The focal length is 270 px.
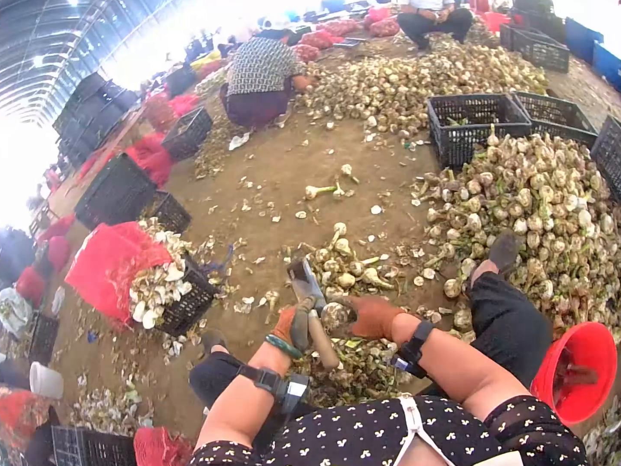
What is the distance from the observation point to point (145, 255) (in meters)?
0.80

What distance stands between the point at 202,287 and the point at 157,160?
1329mm

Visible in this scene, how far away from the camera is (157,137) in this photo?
6.272 ft

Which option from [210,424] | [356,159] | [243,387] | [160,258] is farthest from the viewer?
[356,159]

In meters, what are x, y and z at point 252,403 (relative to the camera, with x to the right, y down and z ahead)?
(-0.080, 0.241, 0.312)

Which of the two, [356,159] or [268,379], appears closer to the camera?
[268,379]

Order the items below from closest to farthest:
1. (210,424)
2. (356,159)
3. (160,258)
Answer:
(210,424), (160,258), (356,159)

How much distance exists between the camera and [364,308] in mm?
424

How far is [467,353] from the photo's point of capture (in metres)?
0.30

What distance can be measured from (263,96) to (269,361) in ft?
4.96

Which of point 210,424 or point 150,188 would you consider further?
point 150,188

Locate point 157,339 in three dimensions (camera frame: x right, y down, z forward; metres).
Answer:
(-0.674, 0.477, 0.965)

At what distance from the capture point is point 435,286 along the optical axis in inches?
29.77

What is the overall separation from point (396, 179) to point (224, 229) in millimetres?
830

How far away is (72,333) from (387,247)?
1.88m

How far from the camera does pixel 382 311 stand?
16.03 inches

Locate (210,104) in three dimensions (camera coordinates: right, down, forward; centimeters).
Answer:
(-103.2, -135.0, 240.1)

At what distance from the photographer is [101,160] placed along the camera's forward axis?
2.74 meters

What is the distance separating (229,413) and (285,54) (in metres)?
1.69

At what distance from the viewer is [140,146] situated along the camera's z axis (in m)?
1.94

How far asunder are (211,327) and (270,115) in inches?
51.61

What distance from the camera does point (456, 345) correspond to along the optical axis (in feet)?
1.02
